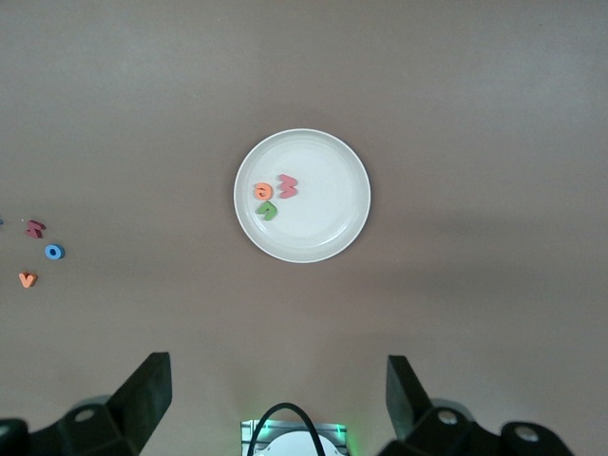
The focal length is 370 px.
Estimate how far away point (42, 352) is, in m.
0.648
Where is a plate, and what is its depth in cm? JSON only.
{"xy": [315, 222], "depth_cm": 56.6}
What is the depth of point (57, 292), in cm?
61.2
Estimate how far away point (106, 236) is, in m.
0.582
